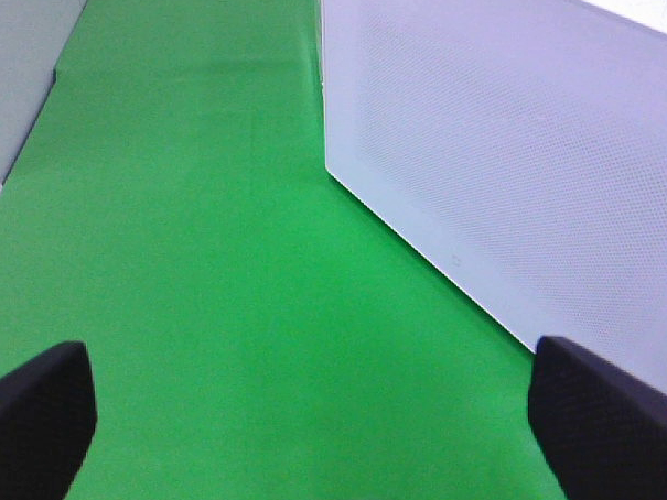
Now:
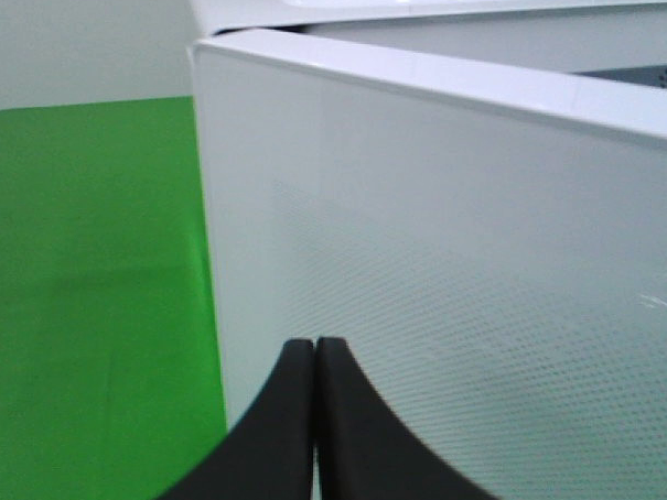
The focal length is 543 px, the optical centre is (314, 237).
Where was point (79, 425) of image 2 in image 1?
[234, 149]
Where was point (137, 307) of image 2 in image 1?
[265, 85]
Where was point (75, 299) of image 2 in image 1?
[223, 77]
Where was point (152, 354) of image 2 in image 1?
[277, 114]
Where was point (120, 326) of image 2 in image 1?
[255, 96]
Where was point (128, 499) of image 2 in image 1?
[265, 186]
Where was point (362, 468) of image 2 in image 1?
on the gripper
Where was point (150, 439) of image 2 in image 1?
[277, 160]
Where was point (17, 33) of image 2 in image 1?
out of view
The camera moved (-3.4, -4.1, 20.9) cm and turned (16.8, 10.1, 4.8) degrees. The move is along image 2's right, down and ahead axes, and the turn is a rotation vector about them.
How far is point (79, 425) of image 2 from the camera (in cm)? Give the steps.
Match in image 1: (234, 149)
Lens distortion: small
Corrected for the turn = (234, 149) rotated by (-16.8, -10.1, -4.8) degrees = (132, 321)
Disparity in y = 321 - 425 = -104 px
Pixels from centre = 321 - 237 = 84 px
Depth = (focal length * move down - pixels from centre * move ahead) / disparity = (543 * (-4.1) - 84 * 20.9) / (-104) = (-2226.3 - 1755.6) / (-104) = -3981.9 / (-104) = 38.3 cm
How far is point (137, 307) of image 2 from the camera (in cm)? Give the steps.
Match in image 1: (265, 85)
Lens distortion: small
Corrected for the turn = (265, 85) rotated by (-16.8, -10.1, -4.8) degrees = (163, 255)
Disparity in y = 255 - 307 = -52 px
Pixels from centre = 255 - 237 = 18 px
Depth = (focal length * move down - pixels from centre * move ahead) / disparity = (543 * (-4.1) - 18 * 20.9) / (-52) = (-2226.3 - 376.2) / (-52) = -2602.5 / (-52) = 50.0 cm
